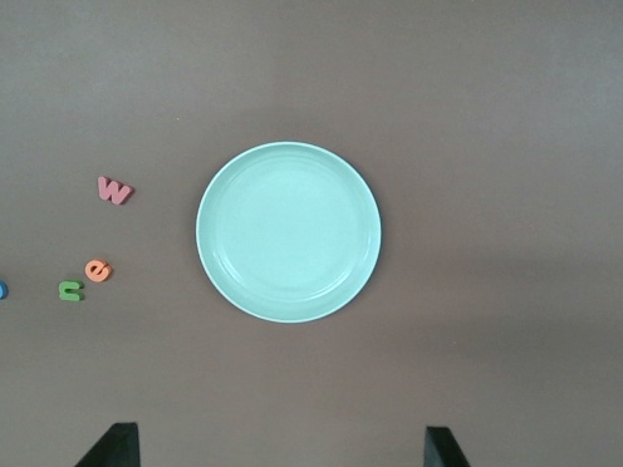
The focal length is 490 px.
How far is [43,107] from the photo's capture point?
0.532m

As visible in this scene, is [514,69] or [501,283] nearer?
[514,69]

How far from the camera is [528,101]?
51.6cm

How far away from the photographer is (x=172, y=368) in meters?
0.585

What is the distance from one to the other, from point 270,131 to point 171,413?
1.201ft

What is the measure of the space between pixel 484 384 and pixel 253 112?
0.417 metres

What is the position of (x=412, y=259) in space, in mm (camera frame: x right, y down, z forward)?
(115, 30, 551)

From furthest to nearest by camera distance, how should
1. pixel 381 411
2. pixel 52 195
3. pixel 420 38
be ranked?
pixel 381 411, pixel 52 195, pixel 420 38

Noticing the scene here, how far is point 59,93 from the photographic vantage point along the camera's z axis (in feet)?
1.735

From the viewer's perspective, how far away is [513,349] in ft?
1.860

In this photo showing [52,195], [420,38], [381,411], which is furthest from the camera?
[381,411]

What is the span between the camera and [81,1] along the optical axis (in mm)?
511

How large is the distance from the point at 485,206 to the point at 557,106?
0.416 ft

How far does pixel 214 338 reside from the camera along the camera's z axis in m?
0.576

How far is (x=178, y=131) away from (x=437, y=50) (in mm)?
285

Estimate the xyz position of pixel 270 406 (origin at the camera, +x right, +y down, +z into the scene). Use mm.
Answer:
(-50, 214, 590)

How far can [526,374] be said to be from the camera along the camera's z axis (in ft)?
1.877

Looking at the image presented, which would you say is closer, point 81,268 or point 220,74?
point 220,74

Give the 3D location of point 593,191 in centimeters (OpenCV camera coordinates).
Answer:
(31.1, -4.6, 53.1)

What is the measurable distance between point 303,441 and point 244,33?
18.90 inches

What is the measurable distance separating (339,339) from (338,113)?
0.258m

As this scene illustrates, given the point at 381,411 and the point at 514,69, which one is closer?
the point at 514,69

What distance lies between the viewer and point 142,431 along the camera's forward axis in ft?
1.978
